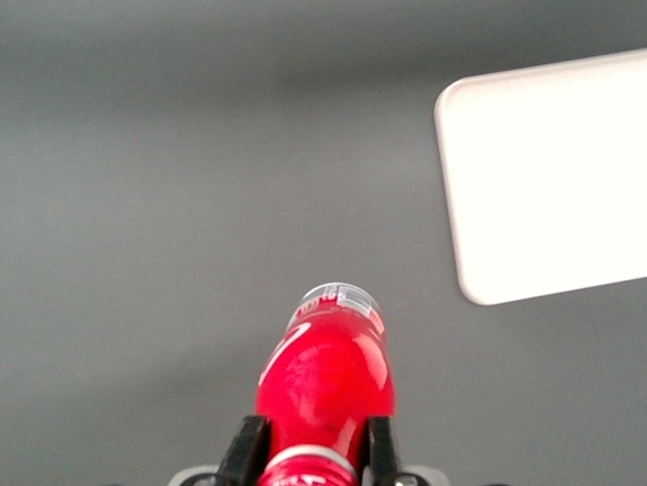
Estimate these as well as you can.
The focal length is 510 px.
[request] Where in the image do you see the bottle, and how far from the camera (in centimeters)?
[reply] (325, 375), 16.6 centimeters
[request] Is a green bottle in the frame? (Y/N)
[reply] N
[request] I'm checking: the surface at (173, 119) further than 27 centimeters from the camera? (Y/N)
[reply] Y
